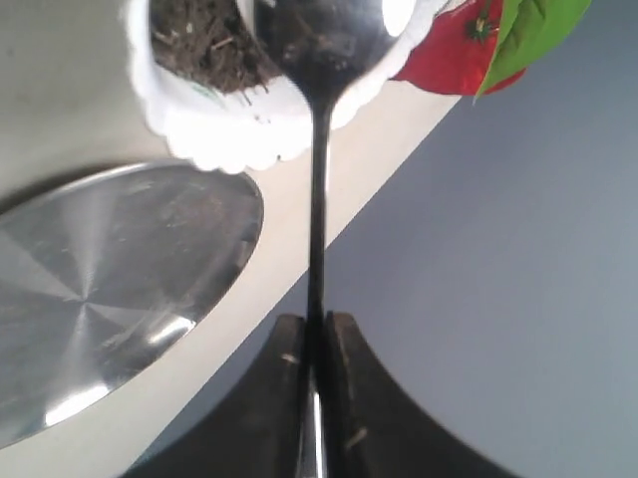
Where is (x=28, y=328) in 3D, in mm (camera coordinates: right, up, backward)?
(-169, -64, -290)

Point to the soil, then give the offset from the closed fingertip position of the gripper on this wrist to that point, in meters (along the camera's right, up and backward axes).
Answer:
(204, 45), offset (-0.035, 0.087, -0.037)

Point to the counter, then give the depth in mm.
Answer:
(61,91), 193 mm

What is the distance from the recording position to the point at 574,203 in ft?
2.599

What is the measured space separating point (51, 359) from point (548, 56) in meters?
0.841

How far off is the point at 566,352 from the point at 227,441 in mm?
833

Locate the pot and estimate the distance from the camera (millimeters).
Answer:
(225, 124), 155 millimeters

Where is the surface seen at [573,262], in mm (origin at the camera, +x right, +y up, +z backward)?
(405, -68, -784)

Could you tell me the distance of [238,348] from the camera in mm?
698

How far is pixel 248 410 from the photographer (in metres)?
0.076

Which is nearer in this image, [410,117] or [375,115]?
[375,115]

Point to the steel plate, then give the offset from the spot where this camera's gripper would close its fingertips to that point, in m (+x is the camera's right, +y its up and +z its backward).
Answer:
[111,289], offset (-0.134, -0.013, -0.201)

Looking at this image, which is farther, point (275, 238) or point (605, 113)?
point (605, 113)

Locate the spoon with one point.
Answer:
[319, 148]

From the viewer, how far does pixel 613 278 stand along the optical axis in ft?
2.495

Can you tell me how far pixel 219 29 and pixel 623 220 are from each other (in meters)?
0.787

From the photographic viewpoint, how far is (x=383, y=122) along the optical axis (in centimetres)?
47.4

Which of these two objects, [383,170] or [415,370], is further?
[415,370]

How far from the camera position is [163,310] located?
396 millimetres

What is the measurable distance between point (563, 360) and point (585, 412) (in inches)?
3.14

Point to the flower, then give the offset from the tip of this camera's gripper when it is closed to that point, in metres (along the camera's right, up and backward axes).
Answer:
(470, 51), offset (0.107, 0.150, -0.226)

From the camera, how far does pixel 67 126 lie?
20.7 centimetres

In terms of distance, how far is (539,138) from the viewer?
2.702ft
